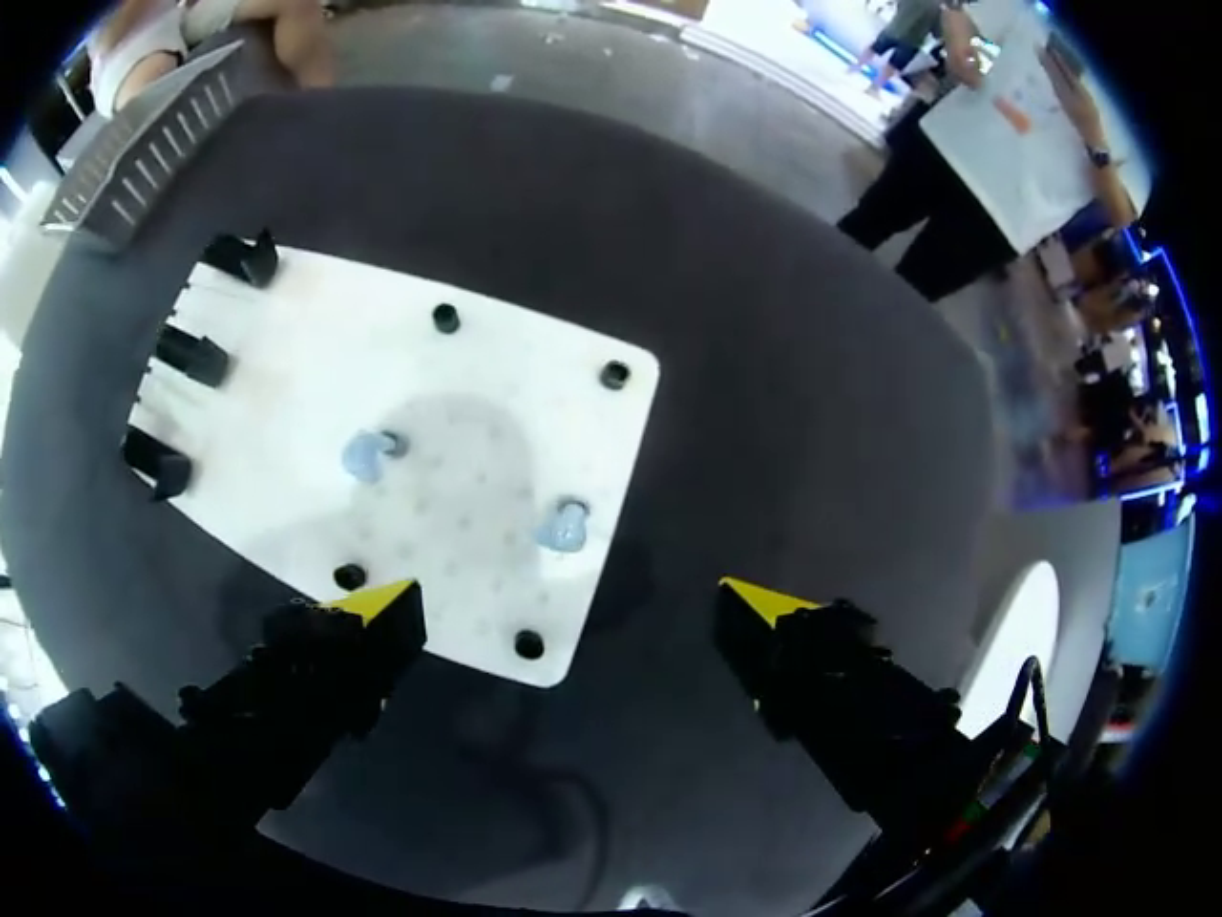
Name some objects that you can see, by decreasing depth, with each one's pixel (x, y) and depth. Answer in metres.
- white plastic board: [482, 451]; 0.165 m
- light blue plastic part: [566, 528]; 0.140 m
- light blue plastic part: [363, 455]; 0.126 m

